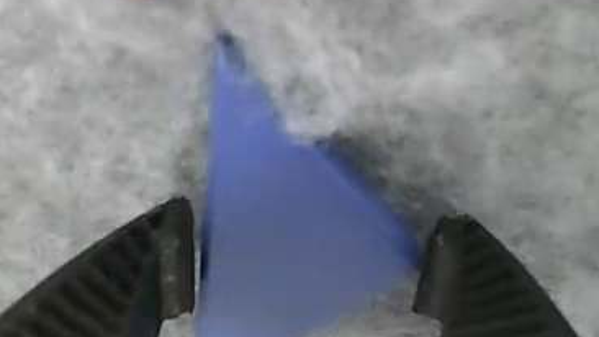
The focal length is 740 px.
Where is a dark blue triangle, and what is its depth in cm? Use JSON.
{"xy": [305, 246], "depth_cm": 11.4}
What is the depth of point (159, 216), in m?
0.115
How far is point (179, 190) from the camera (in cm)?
11.8
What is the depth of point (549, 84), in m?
0.103
